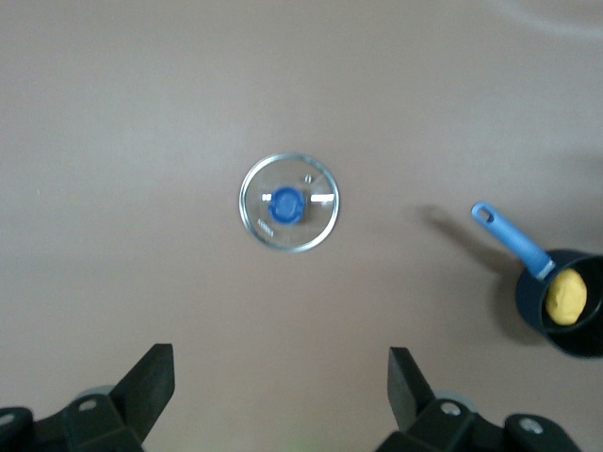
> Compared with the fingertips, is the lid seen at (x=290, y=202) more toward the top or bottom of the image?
top
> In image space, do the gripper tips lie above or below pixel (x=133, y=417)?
above
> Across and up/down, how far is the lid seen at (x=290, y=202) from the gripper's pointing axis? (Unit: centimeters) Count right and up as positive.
-1.3, 6.8
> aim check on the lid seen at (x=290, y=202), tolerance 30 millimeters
no
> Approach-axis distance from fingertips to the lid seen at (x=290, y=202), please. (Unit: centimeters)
43.1
